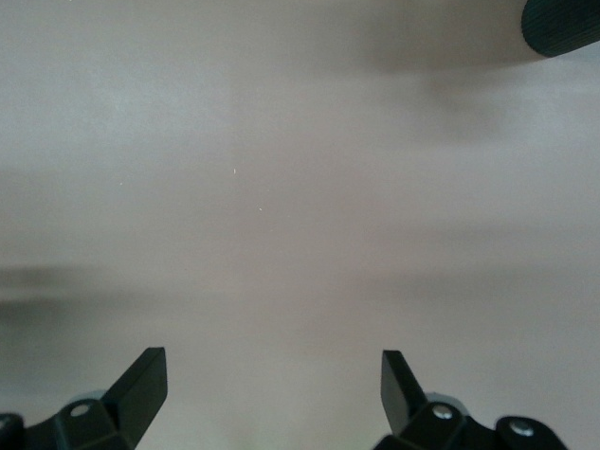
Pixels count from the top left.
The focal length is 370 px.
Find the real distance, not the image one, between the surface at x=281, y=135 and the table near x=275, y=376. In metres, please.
0.393
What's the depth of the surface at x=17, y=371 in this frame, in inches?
24.4
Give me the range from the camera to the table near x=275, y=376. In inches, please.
24.2
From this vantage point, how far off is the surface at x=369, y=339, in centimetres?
59.8
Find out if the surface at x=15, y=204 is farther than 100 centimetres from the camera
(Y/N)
N
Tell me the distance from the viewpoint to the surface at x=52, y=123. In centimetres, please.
53.4
